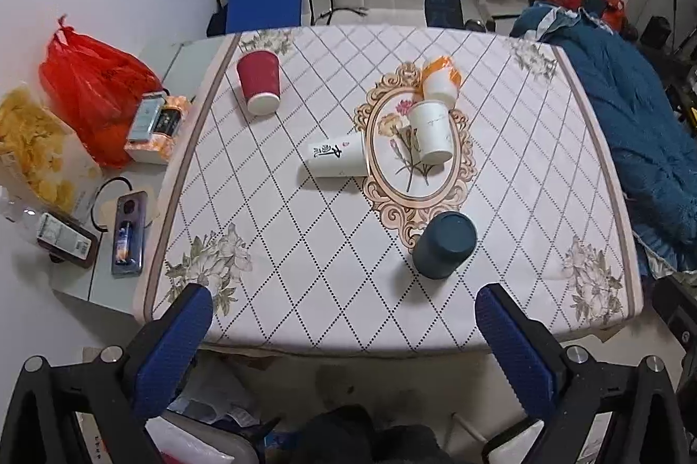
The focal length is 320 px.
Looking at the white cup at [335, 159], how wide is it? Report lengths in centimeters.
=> Probably around 5.8 cm.
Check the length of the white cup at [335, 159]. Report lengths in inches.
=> 3.7 in, roughly.
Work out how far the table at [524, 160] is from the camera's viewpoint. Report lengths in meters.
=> Maybe 0.517 m.
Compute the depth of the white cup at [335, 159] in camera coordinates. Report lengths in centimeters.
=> Roughly 47.3 cm.
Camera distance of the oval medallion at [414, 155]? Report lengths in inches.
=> It's about 20.9 in away.
